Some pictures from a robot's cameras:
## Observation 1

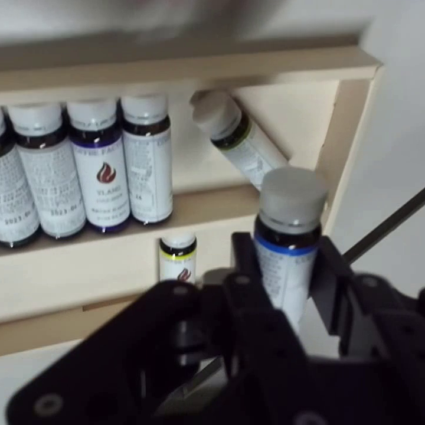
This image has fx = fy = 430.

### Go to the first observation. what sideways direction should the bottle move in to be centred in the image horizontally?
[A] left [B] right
A

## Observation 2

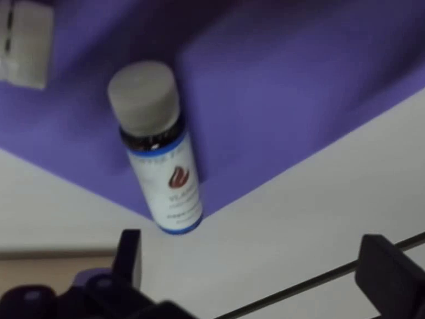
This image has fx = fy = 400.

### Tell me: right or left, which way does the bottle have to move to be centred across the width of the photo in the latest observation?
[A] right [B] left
A

